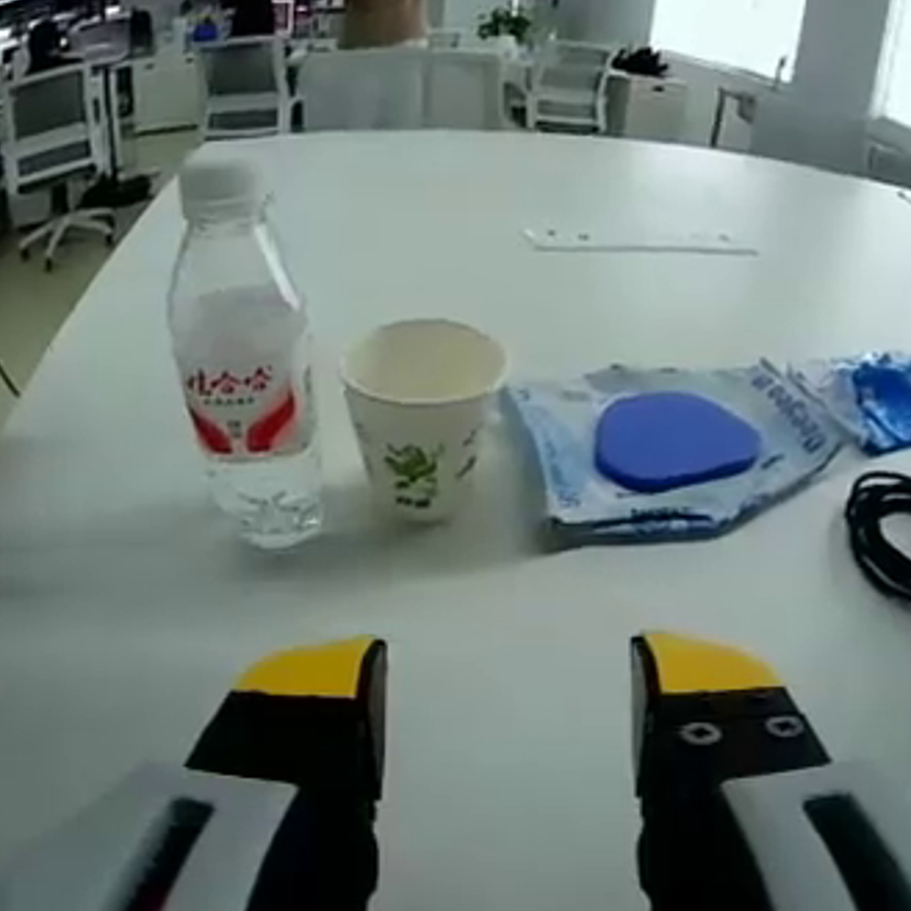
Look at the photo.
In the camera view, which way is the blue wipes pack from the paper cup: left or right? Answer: right
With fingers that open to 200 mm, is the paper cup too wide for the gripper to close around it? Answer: no
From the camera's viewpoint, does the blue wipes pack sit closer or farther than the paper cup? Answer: farther
